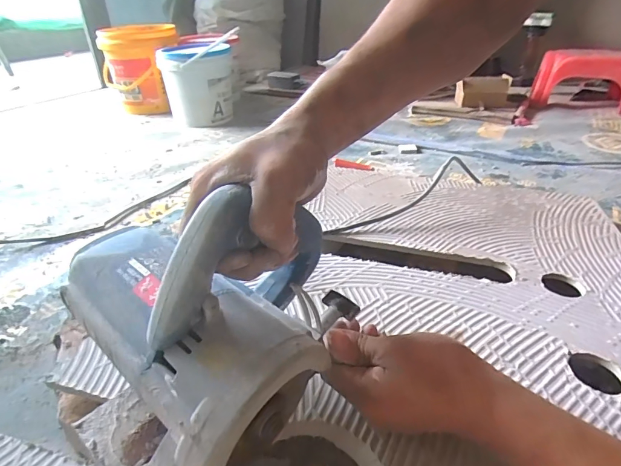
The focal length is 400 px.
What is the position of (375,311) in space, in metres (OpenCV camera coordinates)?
(0.068, 0.083, 0.420)

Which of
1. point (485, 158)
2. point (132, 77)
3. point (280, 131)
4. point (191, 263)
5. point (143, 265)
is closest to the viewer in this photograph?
point (191, 263)

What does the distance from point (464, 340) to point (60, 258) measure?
1.891ft

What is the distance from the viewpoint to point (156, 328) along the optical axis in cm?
23.9

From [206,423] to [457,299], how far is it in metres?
0.316

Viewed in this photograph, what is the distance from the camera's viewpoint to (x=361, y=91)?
285 mm

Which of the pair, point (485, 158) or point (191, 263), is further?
point (485, 158)

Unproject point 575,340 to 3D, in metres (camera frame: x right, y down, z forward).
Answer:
(0.256, 0.104, 0.388)

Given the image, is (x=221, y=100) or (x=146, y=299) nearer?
(x=146, y=299)

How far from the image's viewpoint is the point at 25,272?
574 millimetres

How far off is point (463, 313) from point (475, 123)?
88.8 centimetres

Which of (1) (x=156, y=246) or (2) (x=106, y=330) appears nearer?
(2) (x=106, y=330)

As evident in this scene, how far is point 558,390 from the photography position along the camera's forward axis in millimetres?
343

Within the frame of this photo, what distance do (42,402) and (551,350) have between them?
499mm

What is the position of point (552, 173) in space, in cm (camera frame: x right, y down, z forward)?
(51.4, -12.5, 85.3)

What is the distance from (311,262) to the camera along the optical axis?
0.328 metres

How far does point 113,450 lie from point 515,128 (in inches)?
46.11

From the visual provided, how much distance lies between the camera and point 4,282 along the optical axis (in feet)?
1.820

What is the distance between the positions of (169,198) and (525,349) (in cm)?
62.9

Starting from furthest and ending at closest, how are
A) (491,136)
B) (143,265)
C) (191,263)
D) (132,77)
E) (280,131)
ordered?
(132,77) > (491,136) > (143,265) > (280,131) > (191,263)

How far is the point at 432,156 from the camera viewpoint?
0.941 meters

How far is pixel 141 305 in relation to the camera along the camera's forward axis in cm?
26.2

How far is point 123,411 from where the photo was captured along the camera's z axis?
0.917ft
